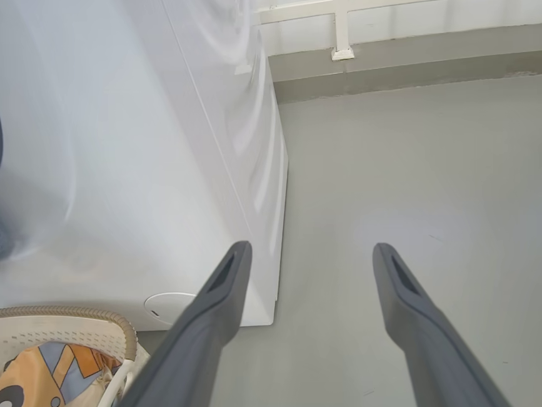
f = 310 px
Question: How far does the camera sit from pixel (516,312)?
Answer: 36.6 cm

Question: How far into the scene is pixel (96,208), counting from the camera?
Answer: 27.3 cm

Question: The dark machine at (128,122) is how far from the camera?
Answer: not in frame

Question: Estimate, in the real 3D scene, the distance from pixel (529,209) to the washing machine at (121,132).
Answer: 59.5 cm

